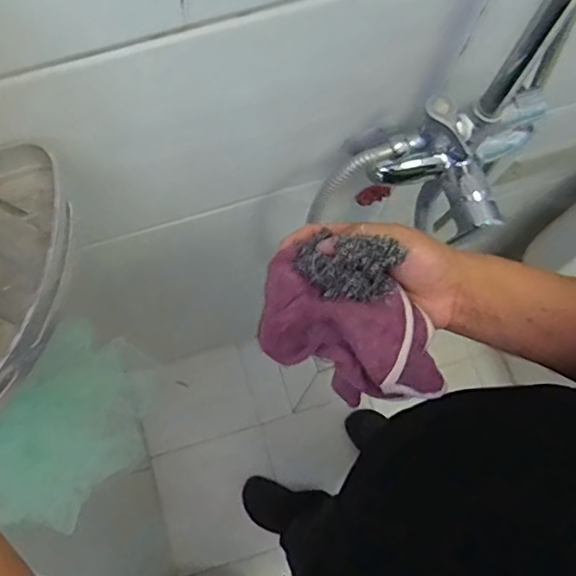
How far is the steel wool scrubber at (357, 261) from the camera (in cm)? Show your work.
Edge pixels: (297, 251), (402, 262)
Physical span ≈ 7.3 cm
Apparent span = sqrt((402 - 297)^2 + (262 - 251)^2) = 106 px
Focal length ≈ 560 px
Depth = focal length * physical span / apparent span = 560 * 7.3 / 106 = 38.6 cm
